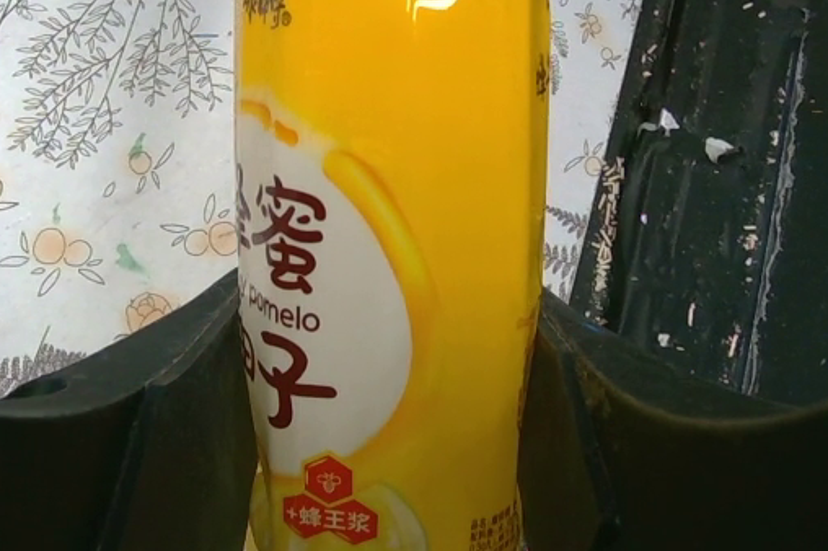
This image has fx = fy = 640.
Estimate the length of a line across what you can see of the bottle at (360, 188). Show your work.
Actual size ≈ 4.2 cm
Endpoints: (238, 186), (542, 191)
Size in the image = √((542 - 238)² + (191 - 186)²) = 304 px
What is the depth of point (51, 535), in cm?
5.6
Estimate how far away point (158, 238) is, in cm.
23.5
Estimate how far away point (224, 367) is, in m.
0.099
